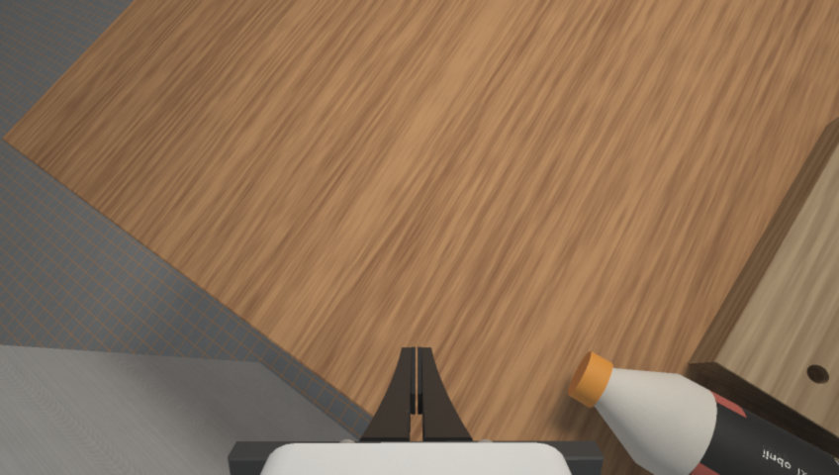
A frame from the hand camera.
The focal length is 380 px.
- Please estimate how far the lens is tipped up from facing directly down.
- roughly 23 deg
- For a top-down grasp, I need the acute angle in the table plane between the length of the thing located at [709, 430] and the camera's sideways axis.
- roughly 32 deg
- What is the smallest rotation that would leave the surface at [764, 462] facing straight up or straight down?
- roughly 8 deg
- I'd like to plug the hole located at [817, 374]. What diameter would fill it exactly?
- roughly 10 mm
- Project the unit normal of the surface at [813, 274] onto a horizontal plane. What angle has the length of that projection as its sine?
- roughly 0 deg
